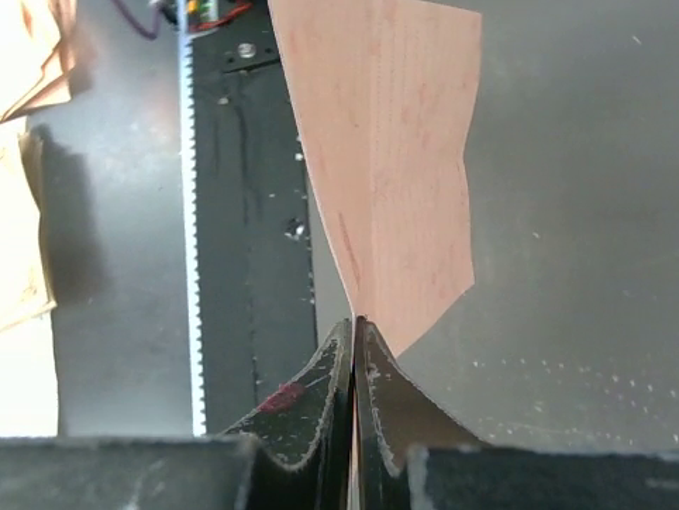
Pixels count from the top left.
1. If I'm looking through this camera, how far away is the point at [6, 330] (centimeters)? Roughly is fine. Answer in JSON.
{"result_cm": 60}
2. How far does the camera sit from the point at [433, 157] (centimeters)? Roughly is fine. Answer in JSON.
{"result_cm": 22}
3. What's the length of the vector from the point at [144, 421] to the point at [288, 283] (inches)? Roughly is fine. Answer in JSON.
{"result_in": 8}
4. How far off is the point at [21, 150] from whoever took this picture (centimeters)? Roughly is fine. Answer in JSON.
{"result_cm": 59}
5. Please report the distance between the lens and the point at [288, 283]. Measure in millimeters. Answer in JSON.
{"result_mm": 497}
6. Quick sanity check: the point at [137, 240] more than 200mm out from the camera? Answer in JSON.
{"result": true}
